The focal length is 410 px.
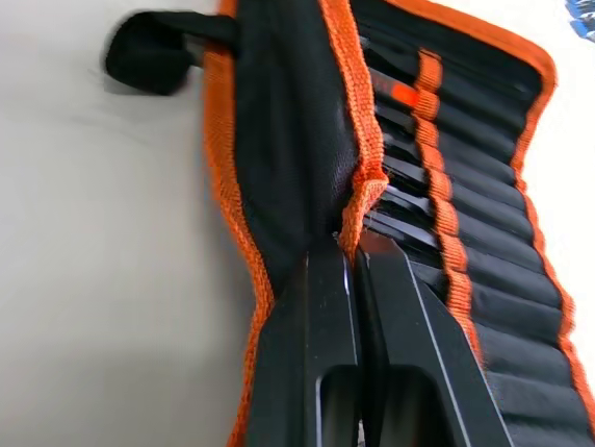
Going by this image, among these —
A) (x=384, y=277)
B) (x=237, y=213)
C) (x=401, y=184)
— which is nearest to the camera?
(x=384, y=277)

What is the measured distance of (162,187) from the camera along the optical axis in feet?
0.364

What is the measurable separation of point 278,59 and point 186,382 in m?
0.100

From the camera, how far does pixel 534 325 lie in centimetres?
14.1

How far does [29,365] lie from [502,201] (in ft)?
0.582

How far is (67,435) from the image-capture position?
0.078 meters

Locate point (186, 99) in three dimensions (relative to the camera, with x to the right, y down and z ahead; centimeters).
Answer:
(-3.6, -4.0, 13.1)

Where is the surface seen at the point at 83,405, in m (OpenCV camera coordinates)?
(-0.042, 0.036, 0.081)

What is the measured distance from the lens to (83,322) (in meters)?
0.088

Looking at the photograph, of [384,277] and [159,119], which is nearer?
[384,277]

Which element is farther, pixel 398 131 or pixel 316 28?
pixel 398 131

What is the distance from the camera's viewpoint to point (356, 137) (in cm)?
10.4

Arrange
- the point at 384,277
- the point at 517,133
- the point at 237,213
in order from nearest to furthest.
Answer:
the point at 384,277 → the point at 237,213 → the point at 517,133

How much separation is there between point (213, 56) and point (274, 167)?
0.053m

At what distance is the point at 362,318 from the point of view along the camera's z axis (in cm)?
6.5

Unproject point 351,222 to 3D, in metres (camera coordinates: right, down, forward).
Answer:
(0.012, 0.000, 0.093)

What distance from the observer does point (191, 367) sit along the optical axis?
3.65 inches

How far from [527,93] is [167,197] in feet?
0.607

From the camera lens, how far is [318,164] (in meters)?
0.103

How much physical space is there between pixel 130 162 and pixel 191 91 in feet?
0.118

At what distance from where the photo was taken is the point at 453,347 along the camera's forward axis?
60 mm

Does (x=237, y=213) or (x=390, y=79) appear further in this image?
(x=390, y=79)

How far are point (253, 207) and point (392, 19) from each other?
0.414 ft
